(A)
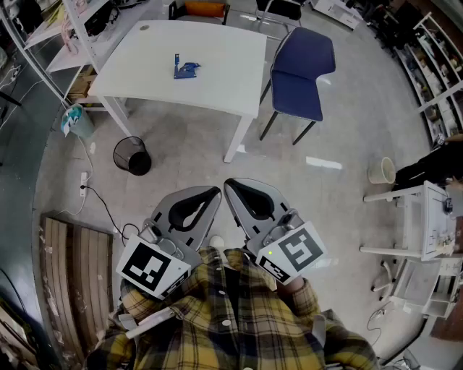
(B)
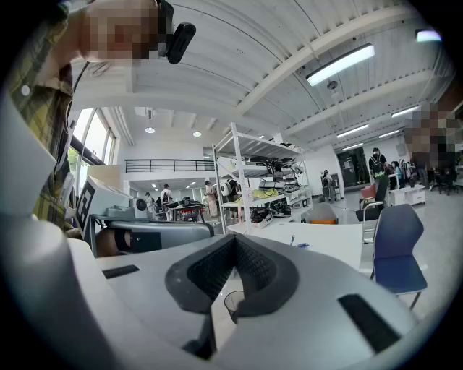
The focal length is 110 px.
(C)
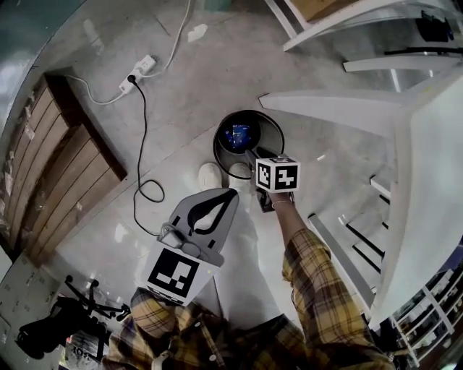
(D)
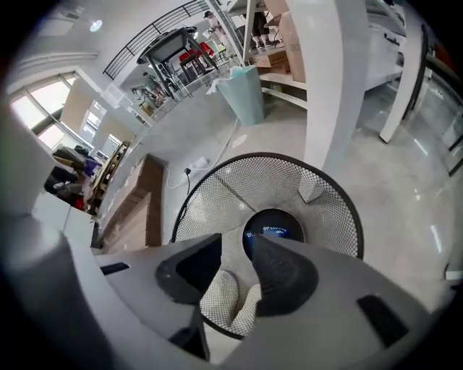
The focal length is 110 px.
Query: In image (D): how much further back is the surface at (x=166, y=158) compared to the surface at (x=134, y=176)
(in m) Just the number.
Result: 0.22
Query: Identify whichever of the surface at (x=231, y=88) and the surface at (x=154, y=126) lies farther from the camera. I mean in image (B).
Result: surface at (x=154, y=126)
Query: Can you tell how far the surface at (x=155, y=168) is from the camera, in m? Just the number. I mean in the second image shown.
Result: 5.84
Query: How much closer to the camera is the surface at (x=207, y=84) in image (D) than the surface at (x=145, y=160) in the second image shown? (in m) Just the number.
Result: 4.91
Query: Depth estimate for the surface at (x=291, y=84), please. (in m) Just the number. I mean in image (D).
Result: 0.38
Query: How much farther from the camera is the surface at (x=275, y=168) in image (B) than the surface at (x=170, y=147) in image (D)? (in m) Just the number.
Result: 0.71
